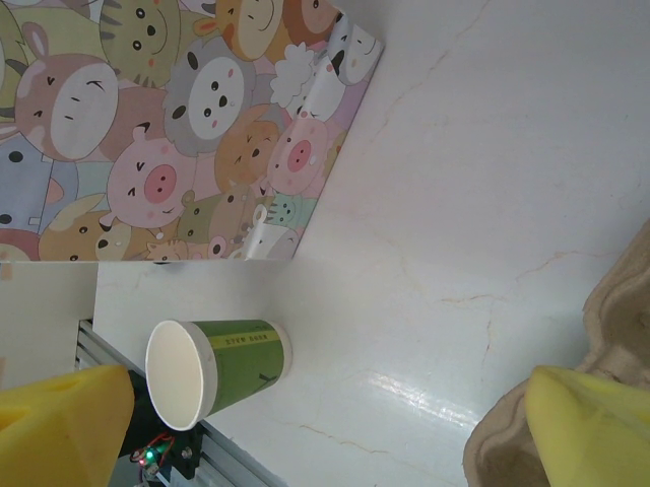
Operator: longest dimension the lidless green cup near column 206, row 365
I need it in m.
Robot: 0.120m
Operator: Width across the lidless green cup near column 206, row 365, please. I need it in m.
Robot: 0.070m
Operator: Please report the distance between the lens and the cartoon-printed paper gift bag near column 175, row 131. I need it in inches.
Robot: 9.5in
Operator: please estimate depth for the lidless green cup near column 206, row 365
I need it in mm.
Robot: 300mm
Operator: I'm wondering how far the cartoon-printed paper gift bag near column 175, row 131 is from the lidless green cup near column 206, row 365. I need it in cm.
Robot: 17.1cm
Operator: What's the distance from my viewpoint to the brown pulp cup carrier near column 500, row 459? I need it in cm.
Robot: 23.5cm
